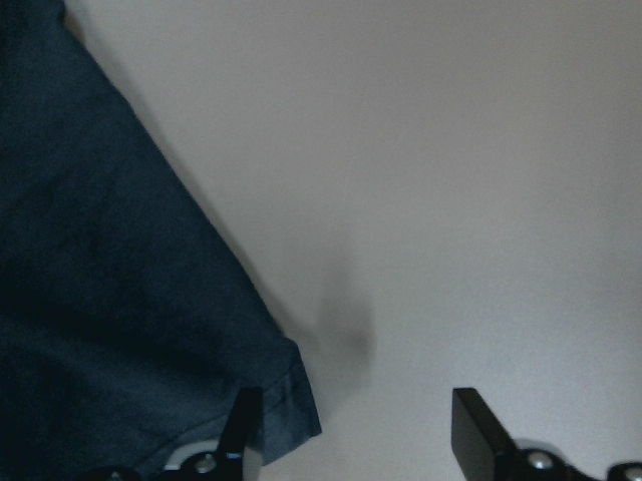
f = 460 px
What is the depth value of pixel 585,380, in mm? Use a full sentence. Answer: Judging by eye, pixel 585,380 is 200 mm from the camera.
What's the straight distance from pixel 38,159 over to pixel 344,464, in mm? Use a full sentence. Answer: In the real scene, pixel 38,159 and pixel 344,464 are separated by 185 mm, point to point.
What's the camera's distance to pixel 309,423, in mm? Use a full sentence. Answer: Seen from the camera, pixel 309,423 lies at a depth of 195 mm.
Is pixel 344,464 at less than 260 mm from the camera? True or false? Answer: True
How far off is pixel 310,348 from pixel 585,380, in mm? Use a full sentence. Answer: Measured in 3D, the distance from pixel 585,380 to pixel 310,348 is 119 mm.
